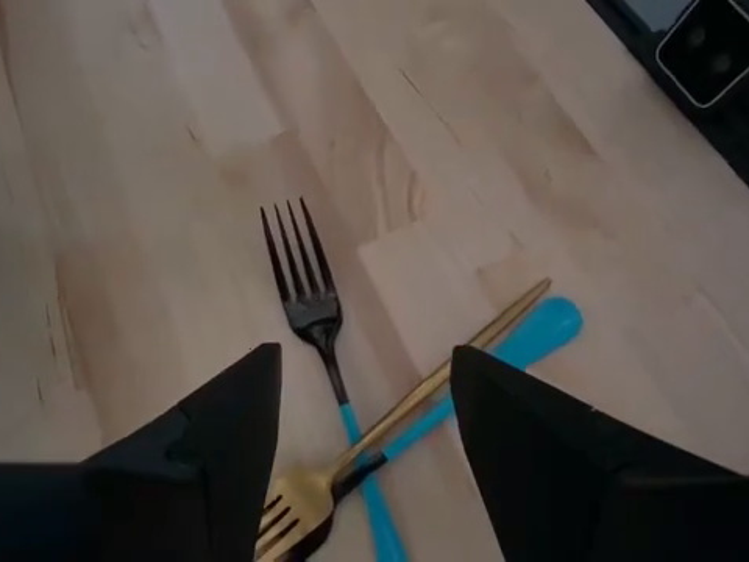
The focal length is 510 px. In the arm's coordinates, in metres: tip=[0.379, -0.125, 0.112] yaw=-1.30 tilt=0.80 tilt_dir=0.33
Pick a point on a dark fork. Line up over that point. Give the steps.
Dark fork: pixel (308, 297)
Where the gripper would land: (371, 446)
Error right in the image ≈ -0.027 m
Error up in the image ≈ 0.064 m
Image right, in the arm's axes = (cos(yaw), sin(yaw)) = (cos(-1.30), sin(-1.30)) = (0.267, -0.964)
Image up, in the arm's axes = (-sin(yaw), cos(yaw)) = (0.964, 0.267)
Move = error right × image right + error up × image up = -0.027 × (0.267, -0.964) + 0.064 × (0.964, 0.267) = (0.054, 0.043) m
Target = tip + move = (0.379, -0.125) + (0.054, 0.043) = (0.433, -0.082) m
Distance to move = √(0.054² + 0.043²) = 0.069 m
Lined up already (within 0.02 m)? 0.069 ≥ 0.02, so no
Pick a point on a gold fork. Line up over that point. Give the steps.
Gold fork: pixel (390, 419)
Where the gripper would land: (371, 446)
Error right in the image ≈ 0.008 m
Error up in the image ≈ 0.010 m
Image right, in the arm's axes = (cos(yaw), sin(yaw)) = (cos(-1.30), sin(-1.30)) = (0.267, -0.964)
Image up, in the arm's axes = (-sin(yaw), cos(yaw)) = (0.964, 0.267)
Move = error right × image right + error up × image up = 0.008 × (0.267, -0.964) + 0.010 × (0.964, 0.267) = (0.012, -0.005) m
Target = tip + move = (0.379, -0.125) + (0.012, -0.005) = (0.391, -0.130) m
Distance to move = √(0.012² + (-0.005)²) = 0.013 m
Lined up already (within 0.02 m)? 0.013 < 0.02, so yes
